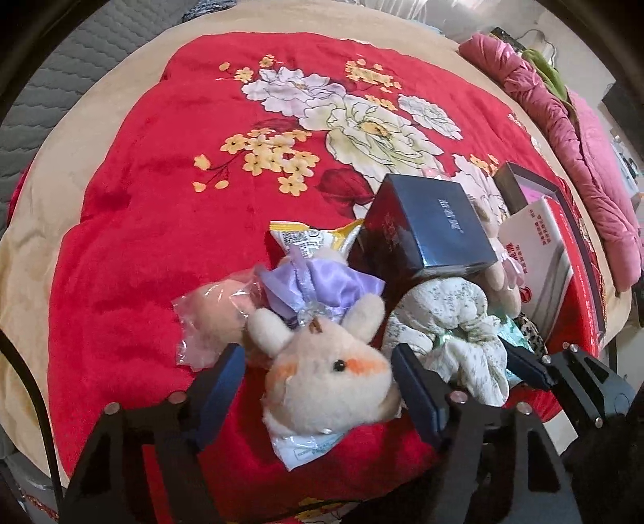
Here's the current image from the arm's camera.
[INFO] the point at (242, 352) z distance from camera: 105 mm.
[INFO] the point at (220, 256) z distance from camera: 166 mm.
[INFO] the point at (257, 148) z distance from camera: 206 mm.
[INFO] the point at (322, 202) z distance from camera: 201 mm.
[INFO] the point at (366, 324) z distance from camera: 110 mm.
